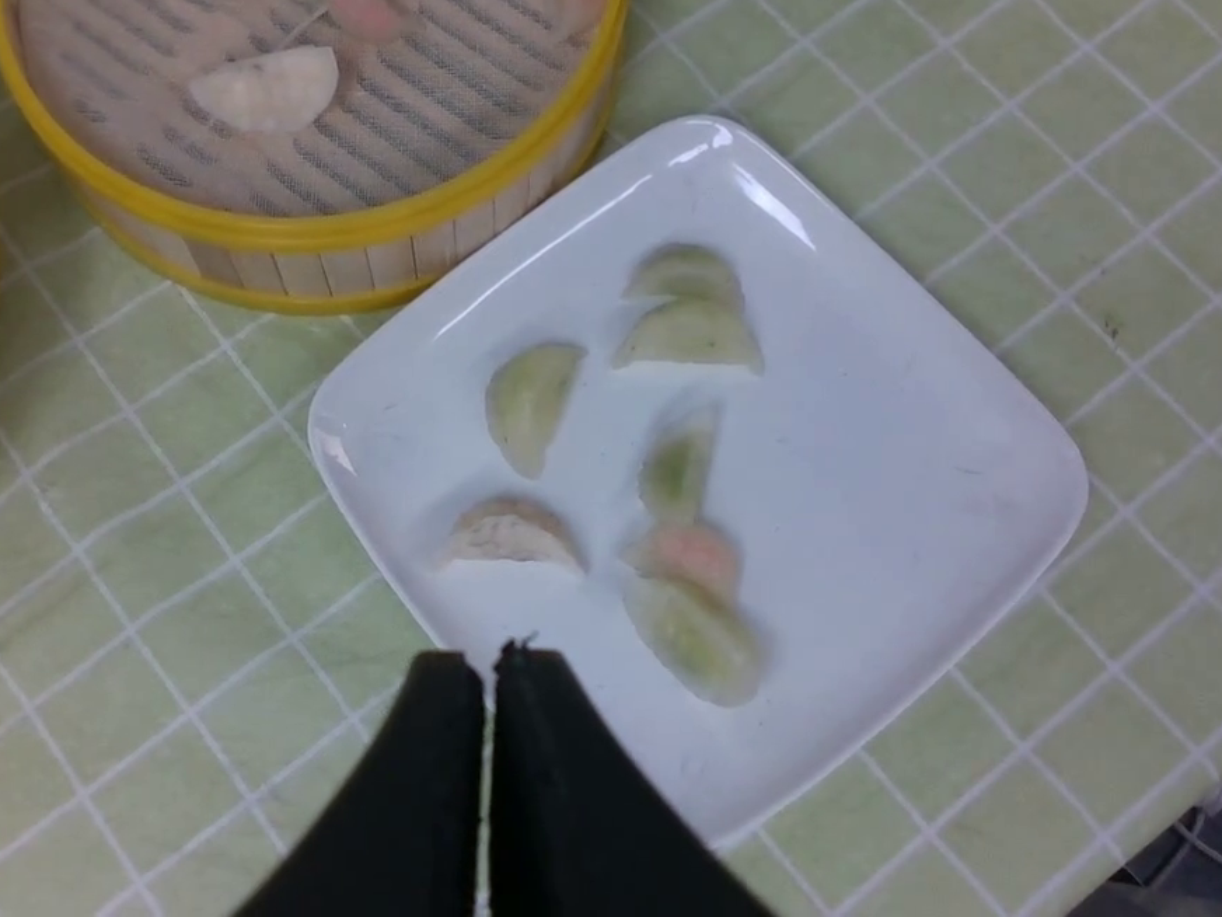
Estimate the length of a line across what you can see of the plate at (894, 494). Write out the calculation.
True size ≈ 23.5 cm
Edges: (478, 254), (910, 700)
Apparent size = √((910 - 478)² + (700 - 254)²) = 621 px
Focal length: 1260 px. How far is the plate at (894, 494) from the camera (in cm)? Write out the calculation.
Distance from the camera = focal length × true size / apparent size = 1260 × 23.5 / 621 = 47.7 cm
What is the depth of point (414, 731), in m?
0.097
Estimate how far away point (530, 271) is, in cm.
52.0
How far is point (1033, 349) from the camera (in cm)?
51.4
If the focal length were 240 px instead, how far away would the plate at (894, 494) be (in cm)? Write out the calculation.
Distance from the camera = focal length × true size / apparent size = 240 × 23.5 / 621 = 9.1 cm
